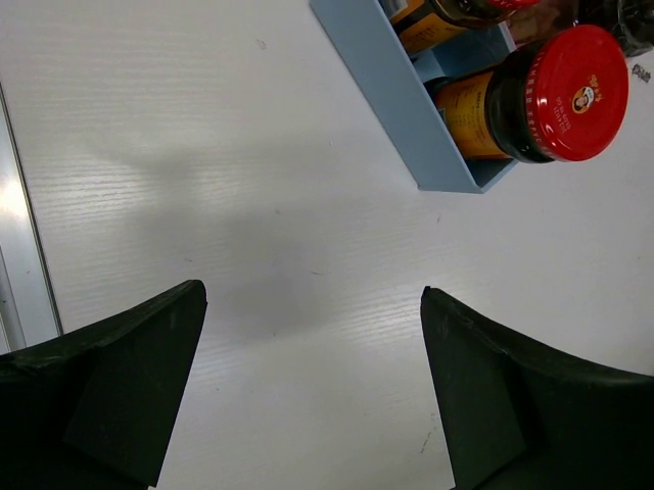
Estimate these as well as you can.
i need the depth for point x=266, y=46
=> It's 27.2 centimeters away.
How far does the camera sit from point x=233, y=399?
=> 30.1 centimeters.
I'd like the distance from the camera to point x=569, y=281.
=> The depth is 41.0 centimeters.
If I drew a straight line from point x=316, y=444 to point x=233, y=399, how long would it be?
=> About 8.5 centimeters, straight-line.
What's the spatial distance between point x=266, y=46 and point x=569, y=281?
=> Straight line: 36.5 centimeters.
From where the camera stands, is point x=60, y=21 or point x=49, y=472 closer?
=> Point x=49, y=472, I think.
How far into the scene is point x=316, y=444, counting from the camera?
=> That's 33.2 centimeters.
